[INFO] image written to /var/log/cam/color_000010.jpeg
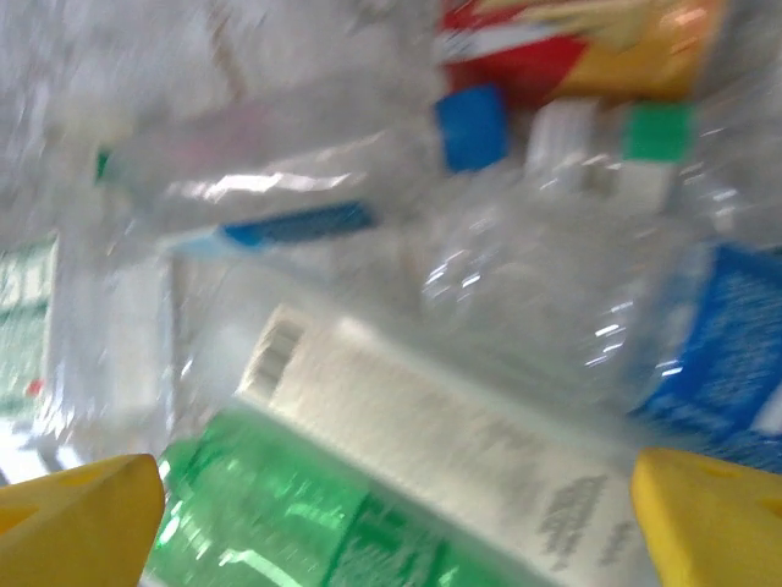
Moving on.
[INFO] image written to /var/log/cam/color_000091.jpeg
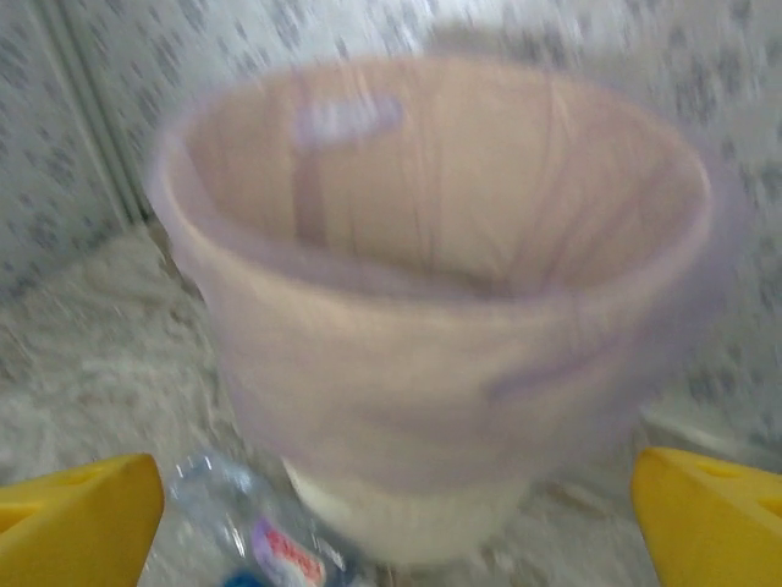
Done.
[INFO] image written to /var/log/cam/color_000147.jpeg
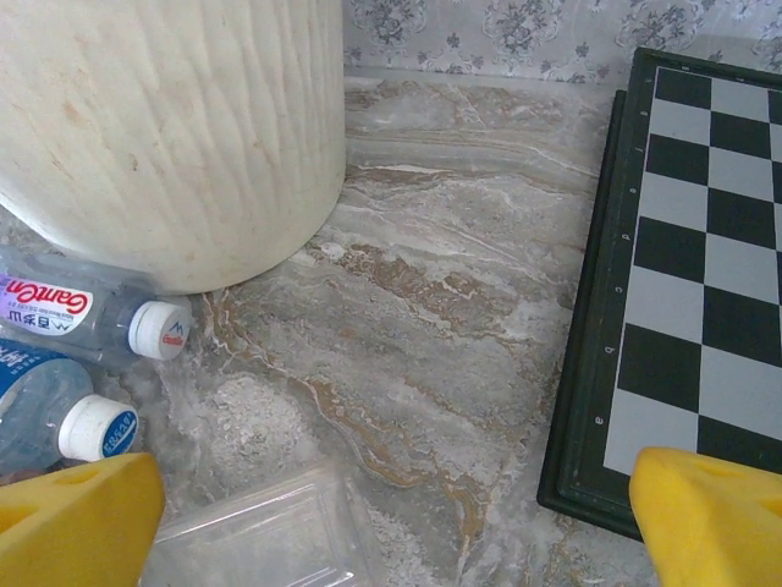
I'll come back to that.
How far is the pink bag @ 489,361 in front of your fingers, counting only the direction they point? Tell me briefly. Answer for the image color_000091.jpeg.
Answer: Roughly 6 cm.
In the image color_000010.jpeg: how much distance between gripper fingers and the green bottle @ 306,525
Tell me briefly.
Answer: Estimated at 8 cm.
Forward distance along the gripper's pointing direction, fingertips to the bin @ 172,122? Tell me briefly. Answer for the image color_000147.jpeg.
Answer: That'd be 13 cm.
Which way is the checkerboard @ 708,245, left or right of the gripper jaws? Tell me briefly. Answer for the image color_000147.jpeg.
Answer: From what I can see, right.
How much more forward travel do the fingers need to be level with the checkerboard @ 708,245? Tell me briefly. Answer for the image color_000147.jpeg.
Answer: Close to 20 cm.
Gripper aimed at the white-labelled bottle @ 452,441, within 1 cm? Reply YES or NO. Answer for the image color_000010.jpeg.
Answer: NO.
